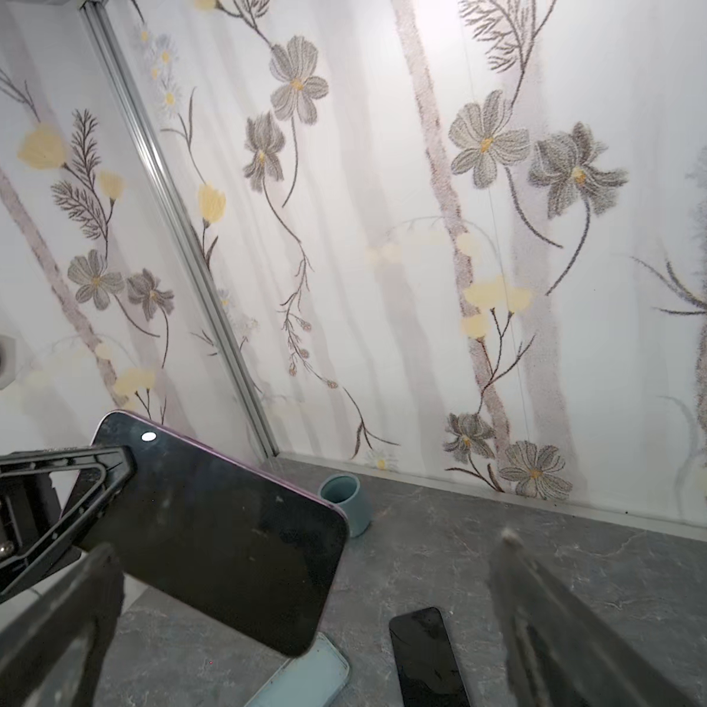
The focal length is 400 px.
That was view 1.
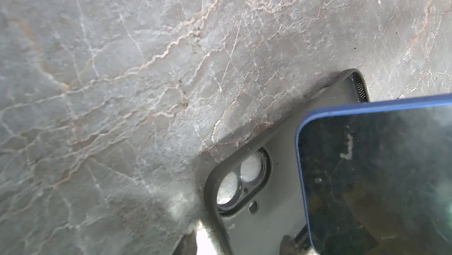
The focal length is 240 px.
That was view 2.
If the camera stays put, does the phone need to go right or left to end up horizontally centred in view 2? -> Left
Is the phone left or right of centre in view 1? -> Left
